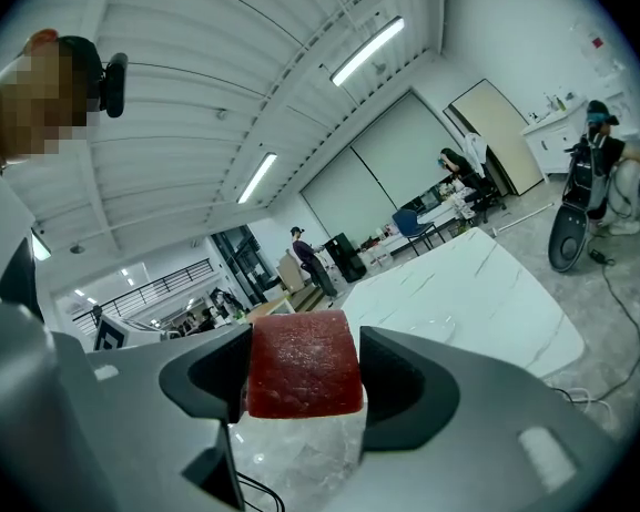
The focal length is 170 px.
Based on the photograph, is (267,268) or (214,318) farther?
(267,268)

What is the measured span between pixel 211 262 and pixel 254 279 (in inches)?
63.74

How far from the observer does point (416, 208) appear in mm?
3394

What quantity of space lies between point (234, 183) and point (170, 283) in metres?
3.998

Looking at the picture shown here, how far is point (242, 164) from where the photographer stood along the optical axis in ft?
7.619

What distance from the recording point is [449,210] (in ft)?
9.309

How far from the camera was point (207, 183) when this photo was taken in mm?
2330

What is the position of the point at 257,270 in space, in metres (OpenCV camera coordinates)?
(-1.884, 0.467, 4.884)

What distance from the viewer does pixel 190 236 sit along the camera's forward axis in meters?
2.969

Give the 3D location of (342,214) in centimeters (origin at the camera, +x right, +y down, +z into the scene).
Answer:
(57.4, -106.3, 419.6)

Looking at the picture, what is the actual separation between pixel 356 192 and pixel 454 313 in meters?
3.902

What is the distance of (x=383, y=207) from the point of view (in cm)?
369.7

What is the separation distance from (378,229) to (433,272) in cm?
335.5

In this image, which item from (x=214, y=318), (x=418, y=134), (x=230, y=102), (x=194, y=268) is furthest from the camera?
(x=194, y=268)

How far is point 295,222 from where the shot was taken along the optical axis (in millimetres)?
4634

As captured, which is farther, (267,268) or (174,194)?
(267,268)

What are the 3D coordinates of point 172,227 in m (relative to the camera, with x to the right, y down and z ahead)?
(-2.982, -0.548, 2.662)

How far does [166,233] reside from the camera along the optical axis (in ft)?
8.392

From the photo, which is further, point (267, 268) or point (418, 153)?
point (267, 268)

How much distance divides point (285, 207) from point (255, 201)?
2.873 ft

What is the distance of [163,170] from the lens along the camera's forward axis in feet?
4.843

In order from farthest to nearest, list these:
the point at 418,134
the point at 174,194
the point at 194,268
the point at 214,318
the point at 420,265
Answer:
the point at 194,268 → the point at 214,318 → the point at 418,134 → the point at 174,194 → the point at 420,265

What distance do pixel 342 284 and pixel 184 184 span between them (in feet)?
11.800
